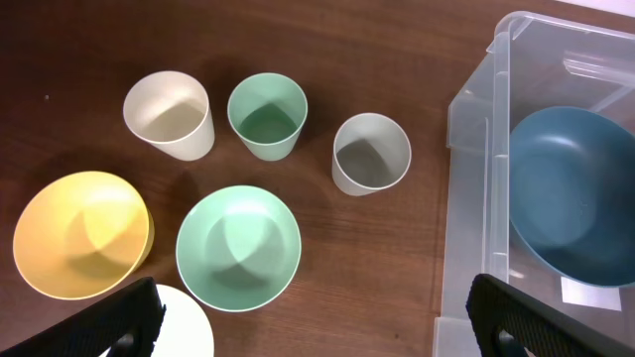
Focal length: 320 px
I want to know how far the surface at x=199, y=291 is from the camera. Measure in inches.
12.1 in.
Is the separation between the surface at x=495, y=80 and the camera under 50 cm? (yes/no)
Yes.
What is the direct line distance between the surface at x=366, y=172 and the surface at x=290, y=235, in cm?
12.0 cm.
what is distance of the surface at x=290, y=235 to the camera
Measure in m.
0.344 m.
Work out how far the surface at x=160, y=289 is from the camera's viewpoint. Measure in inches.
11.8 in.
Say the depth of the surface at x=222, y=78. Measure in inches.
16.2 in.
